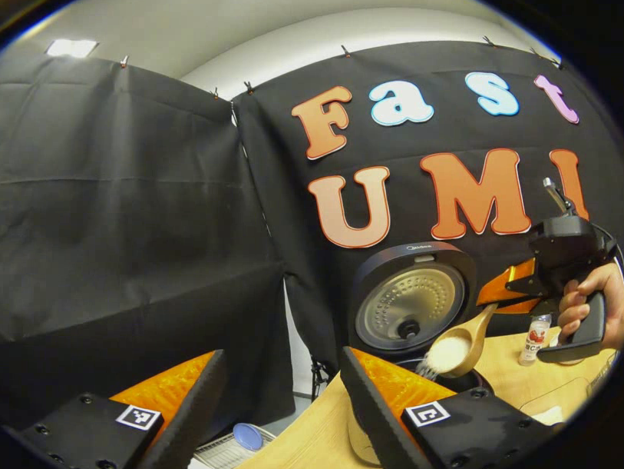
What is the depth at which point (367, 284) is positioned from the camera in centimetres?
37.2

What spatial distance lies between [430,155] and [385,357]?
2.375ft

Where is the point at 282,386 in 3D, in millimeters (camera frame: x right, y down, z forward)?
(-129, 938, 1097)

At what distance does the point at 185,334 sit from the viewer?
59.6cm

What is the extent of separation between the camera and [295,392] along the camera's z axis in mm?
1264

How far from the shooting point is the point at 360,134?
87.8cm

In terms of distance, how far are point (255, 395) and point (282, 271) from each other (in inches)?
28.73

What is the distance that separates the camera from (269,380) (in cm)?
102.1

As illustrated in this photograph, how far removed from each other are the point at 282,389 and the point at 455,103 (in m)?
1.716

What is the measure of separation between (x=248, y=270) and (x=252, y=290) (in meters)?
0.093

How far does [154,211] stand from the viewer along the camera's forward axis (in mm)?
596

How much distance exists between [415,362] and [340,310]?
671 millimetres

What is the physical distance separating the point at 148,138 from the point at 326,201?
28.11 inches

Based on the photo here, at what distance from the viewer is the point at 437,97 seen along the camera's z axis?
0.705 meters

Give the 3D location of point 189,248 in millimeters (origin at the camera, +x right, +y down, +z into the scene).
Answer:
(-380, 49, 699)

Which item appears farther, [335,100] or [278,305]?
[278,305]

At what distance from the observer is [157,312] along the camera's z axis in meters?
0.528

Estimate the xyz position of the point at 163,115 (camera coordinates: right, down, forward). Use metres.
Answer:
(-0.515, -0.502, 0.673)

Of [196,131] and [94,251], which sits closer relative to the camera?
[94,251]

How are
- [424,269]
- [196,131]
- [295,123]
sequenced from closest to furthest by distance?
[424,269], [196,131], [295,123]

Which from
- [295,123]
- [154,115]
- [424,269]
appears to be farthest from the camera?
[295,123]

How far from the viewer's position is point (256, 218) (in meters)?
1.091

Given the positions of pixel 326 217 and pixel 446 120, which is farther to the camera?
pixel 326 217
